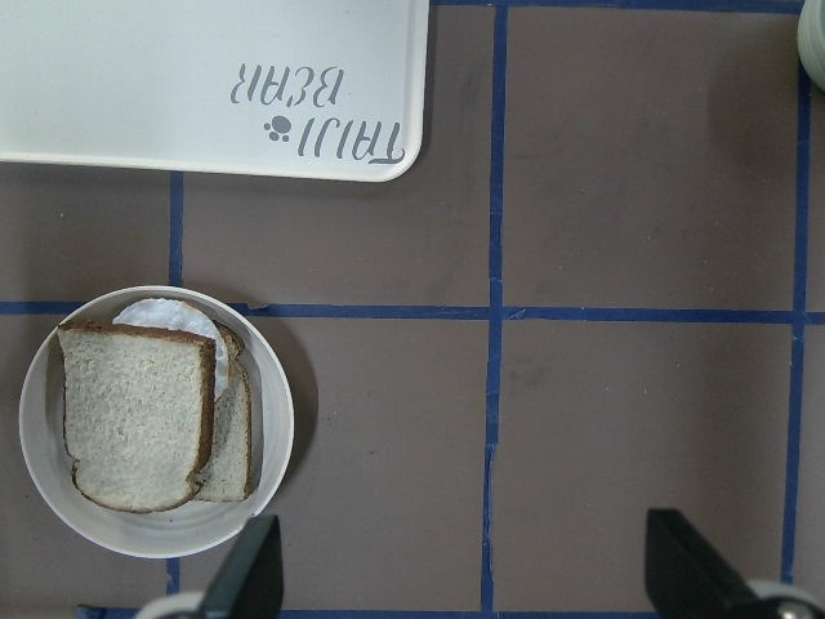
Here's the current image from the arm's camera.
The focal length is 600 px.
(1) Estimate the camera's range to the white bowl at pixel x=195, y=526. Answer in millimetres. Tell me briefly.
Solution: That's 458 millimeters.
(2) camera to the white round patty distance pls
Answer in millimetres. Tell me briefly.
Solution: Roughly 436 millimeters.
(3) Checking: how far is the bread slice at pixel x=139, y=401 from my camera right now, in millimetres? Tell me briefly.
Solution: Looks like 420 millimeters.
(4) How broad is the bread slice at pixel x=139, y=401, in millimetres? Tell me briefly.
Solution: Around 108 millimeters, I'd say.
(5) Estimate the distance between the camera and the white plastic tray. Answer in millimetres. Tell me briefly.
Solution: Roughly 452 millimeters from the viewpoint.
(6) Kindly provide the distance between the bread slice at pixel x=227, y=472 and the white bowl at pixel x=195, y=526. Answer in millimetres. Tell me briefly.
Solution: Somewhere around 54 millimeters.
